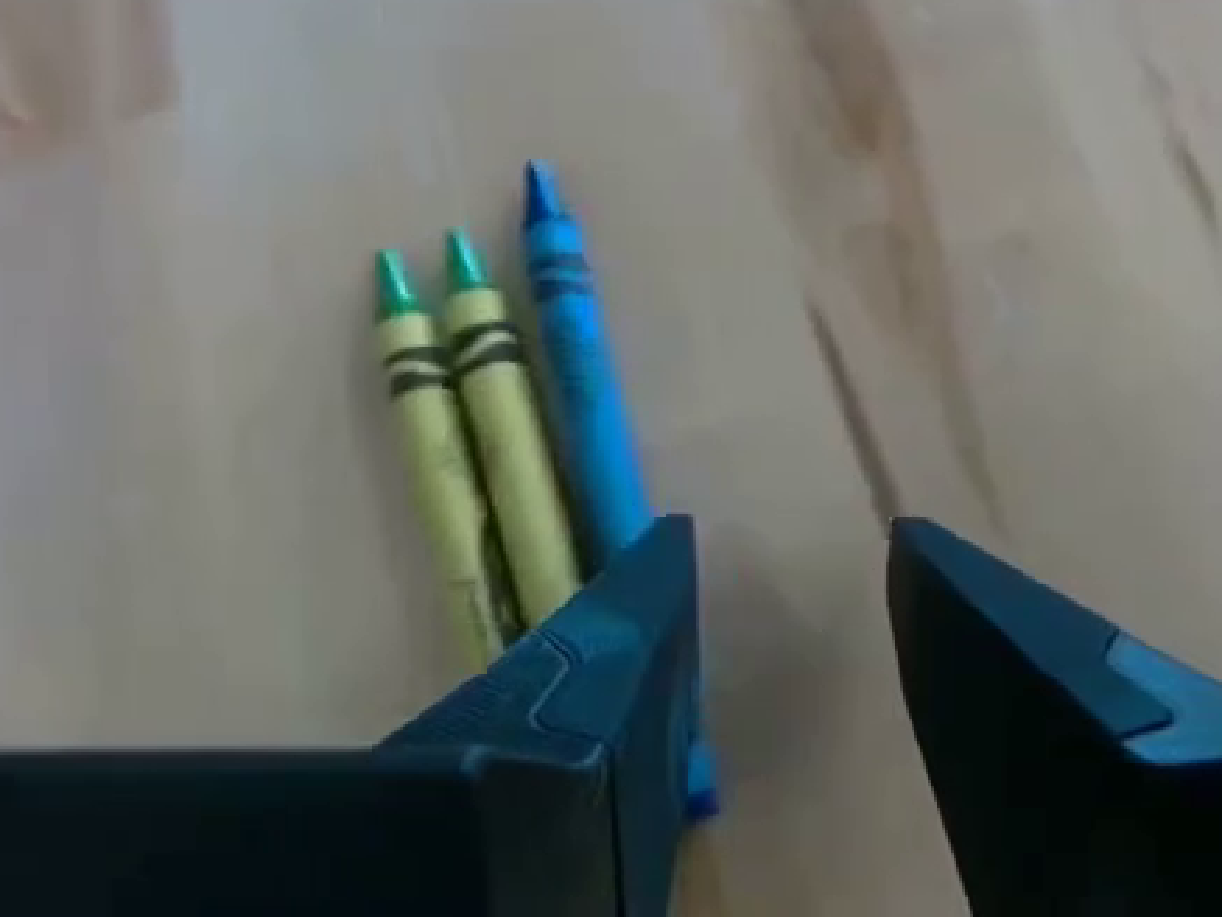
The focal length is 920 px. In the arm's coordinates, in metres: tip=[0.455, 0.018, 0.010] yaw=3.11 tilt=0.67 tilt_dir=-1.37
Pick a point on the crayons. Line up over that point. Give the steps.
Crayons: pixel (513, 431)
Going straight down, the gripper lands at: (823, 577)
Error right in the image ~ -0.042 m
Error up in the image ~ 0.020 m
Image right, in the arm's axes = (cos(yaw), sin(yaw)) = (cos(3.11), sin(3.11)) = (-1.000, 0.032)
Image up, in the arm's axes = (-sin(yaw), cos(yaw)) = (-0.032, -1.000)
Move = error right * image right + error up * image up = -0.042 * (-1.000, 0.032) + 0.020 * (-0.032, -1.000) = (0.041, -0.021) m
Goal = tip + move = (0.455, 0.018) + (0.041, -0.021) = (0.496, -0.003) m
Distance to move = sqrt(0.041**2 + (-0.021)**2) = 0.046 m
Lined up already (within 0.02 m)? 0.046 >= 0.02, so no
